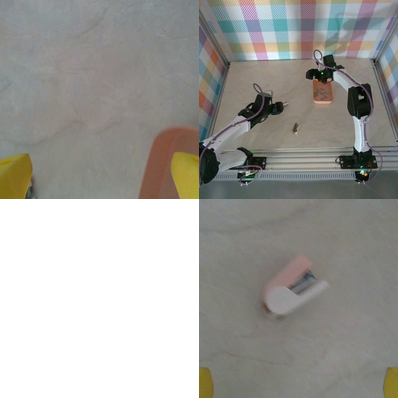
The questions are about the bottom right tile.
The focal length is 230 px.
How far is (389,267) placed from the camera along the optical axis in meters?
0.277

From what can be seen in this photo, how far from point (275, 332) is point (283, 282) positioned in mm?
49

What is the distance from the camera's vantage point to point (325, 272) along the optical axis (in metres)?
0.250

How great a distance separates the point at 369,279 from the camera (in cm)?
26.5

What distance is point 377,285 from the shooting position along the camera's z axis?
26.6 cm

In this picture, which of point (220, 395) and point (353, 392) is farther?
point (353, 392)

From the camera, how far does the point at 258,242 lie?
23.5 centimetres

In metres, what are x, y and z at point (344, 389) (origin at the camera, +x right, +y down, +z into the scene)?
(0.045, 0.089, 0.226)

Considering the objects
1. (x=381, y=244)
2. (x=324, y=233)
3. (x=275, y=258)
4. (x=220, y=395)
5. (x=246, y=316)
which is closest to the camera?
(x=220, y=395)

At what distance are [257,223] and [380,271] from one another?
0.151 metres

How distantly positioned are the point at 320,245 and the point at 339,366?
131mm

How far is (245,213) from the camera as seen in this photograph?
23.9cm

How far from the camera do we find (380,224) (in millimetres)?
289

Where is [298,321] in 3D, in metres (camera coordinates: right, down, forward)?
(0.000, 0.022, 0.228)

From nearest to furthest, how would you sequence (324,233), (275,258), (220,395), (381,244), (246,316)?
1. (220,395)
2. (246,316)
3. (275,258)
4. (324,233)
5. (381,244)

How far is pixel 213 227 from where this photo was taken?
225mm

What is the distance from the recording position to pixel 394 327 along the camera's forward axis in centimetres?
25.9

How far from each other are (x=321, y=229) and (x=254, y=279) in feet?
0.323

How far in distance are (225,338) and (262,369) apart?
43mm

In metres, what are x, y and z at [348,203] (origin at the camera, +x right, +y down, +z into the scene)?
(0.063, -0.118, 0.283)

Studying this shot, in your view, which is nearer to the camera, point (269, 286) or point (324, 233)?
point (269, 286)

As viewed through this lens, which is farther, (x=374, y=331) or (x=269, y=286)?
(x=374, y=331)

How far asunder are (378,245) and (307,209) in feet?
0.317
